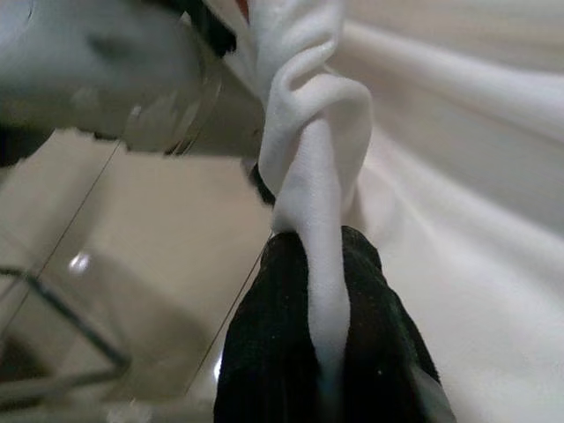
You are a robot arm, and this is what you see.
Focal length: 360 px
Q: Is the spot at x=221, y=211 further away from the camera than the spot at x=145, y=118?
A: Yes.
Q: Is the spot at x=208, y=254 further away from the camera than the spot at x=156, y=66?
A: Yes.
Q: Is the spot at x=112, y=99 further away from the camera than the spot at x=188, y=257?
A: No.
